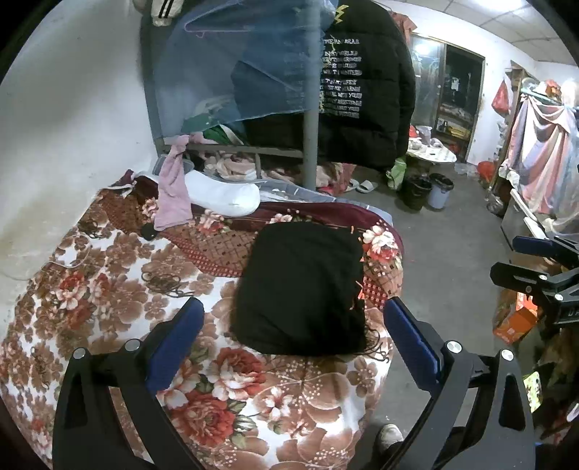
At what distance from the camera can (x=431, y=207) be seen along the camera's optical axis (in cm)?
207.9

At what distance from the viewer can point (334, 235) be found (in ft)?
2.04

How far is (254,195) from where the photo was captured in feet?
2.71

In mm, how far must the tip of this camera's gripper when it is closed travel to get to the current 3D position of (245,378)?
364

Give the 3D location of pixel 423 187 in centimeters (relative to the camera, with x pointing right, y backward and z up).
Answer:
(137.6, -202.2, 55.5)

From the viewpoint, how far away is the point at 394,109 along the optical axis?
604 mm

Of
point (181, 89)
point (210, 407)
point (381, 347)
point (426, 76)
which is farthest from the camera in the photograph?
point (426, 76)

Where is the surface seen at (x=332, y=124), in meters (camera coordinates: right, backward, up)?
(0.147, -0.748, 0.434)

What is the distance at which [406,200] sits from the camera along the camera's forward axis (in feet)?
6.72

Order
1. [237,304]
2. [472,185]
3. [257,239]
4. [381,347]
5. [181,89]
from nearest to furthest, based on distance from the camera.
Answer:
[381,347] < [237,304] < [257,239] < [181,89] < [472,185]

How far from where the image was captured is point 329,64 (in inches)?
23.55

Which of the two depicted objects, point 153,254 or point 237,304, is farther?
point 153,254

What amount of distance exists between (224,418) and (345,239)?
534 mm

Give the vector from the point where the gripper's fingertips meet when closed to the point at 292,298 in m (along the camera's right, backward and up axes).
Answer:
(-0.002, -0.370, -0.100)

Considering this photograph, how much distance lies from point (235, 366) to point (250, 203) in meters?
0.57

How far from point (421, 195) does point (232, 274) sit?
202.6 centimetres

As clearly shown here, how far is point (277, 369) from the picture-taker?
396mm

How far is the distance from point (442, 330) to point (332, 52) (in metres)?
1.57

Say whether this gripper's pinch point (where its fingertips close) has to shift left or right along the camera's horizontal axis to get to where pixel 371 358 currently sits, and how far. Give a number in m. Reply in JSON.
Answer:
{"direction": "right", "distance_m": 0.164}

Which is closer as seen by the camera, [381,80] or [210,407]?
[210,407]

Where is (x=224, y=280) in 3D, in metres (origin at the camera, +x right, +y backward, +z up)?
(-0.191, -0.594, -0.113)

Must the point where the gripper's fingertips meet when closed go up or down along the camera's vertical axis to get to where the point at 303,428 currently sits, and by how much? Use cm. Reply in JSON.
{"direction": "down", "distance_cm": 31.1}

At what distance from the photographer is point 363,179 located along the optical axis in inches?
92.63

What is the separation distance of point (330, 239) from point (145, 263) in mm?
620

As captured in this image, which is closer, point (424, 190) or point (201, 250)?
point (201, 250)

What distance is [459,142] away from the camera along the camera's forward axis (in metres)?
2.38

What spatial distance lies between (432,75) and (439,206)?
65.50 inches
